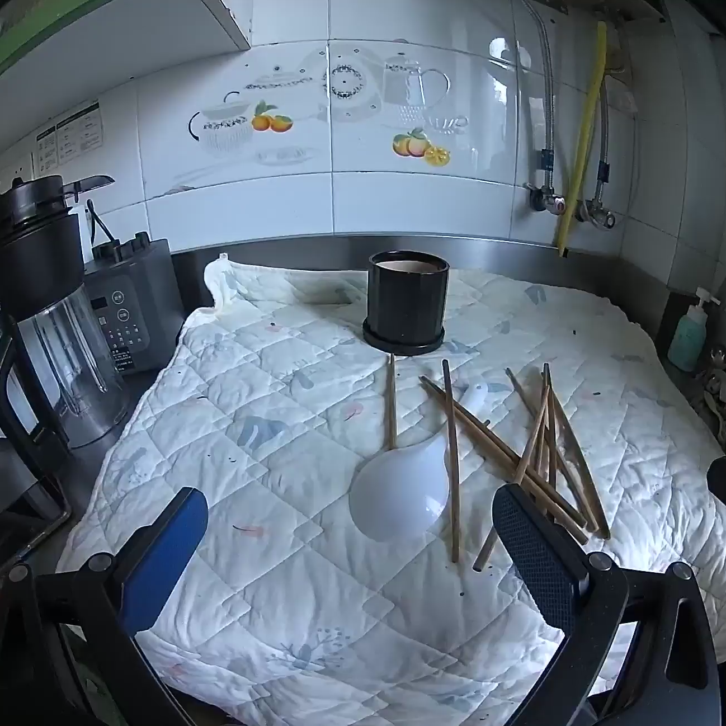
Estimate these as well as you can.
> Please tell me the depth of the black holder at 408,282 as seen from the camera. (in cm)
37.7 centimeters
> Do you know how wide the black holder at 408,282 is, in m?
0.096 meters
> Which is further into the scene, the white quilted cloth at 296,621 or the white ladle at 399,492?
the white ladle
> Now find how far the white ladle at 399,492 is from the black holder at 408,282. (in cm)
23.6 centimeters
